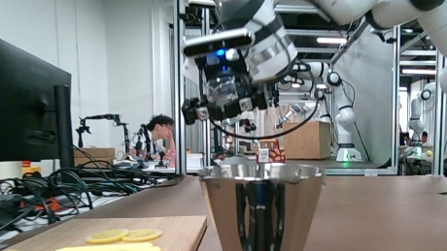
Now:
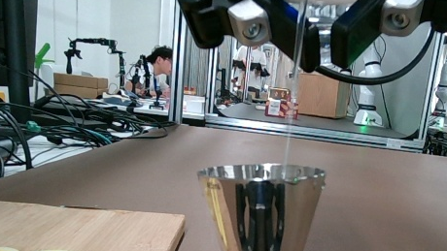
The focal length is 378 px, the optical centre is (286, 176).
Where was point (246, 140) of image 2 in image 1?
hidden
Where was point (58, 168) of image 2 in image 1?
[110, 207]
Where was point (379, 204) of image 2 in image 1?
[338, 206]
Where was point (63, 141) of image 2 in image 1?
[103, 194]
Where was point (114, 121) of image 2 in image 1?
[134, 178]
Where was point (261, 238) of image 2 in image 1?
moved
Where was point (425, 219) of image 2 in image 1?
[368, 210]
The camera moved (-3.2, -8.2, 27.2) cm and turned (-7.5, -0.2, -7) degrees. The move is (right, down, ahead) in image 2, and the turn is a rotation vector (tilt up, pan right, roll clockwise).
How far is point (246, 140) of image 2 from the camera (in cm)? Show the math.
Match in image 1: hidden, so can't triangulate
Depth by eye ≈ 124.9 cm
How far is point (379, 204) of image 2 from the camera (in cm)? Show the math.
Match in image 1: (338, 206)
Lens distortion: small
Corrected for the turn = (338, 206) rotated by (7.5, 0.2, 7) degrees = (338, 163)
Disparity in x = 338 - 379 = -41 px
Pixels from centre = 338 - 286 = 52 px
Depth = (focal length × move right - pixels from centre × move ahead) / disparity = (378 × (-3.2) - 52 × 27.2) / (-41) = (-1209.6 - 1414.4) / (-41) = -2624 / (-41) = 64.0 cm
